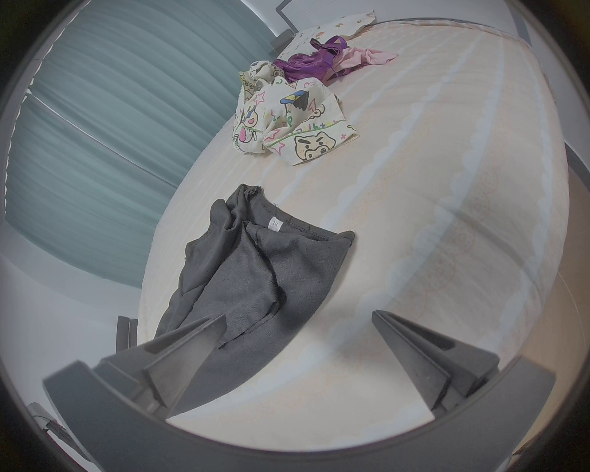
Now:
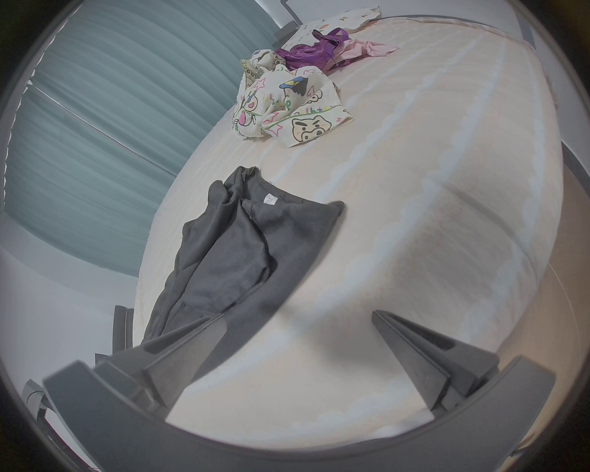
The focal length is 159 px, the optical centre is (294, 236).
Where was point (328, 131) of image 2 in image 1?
[333, 149]
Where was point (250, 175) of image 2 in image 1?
[253, 194]
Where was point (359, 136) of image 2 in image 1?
[366, 155]
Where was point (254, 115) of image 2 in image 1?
[255, 131]
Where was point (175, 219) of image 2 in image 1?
[176, 234]
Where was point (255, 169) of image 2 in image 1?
[258, 188]
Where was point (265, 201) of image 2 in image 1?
[270, 225]
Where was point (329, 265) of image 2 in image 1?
[340, 299]
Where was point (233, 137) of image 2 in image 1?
[234, 151]
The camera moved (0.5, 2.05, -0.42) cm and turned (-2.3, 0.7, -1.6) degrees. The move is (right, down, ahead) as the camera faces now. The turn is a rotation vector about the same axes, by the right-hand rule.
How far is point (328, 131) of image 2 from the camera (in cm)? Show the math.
Same point in image 1: (333, 149)
Lens distortion: too large to triangulate
Depth by eye ≈ 17.7 cm
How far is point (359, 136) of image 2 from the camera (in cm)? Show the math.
Same point in image 1: (366, 155)
Lens distortion: too large to triangulate
Depth by eye ≈ 14.7 cm
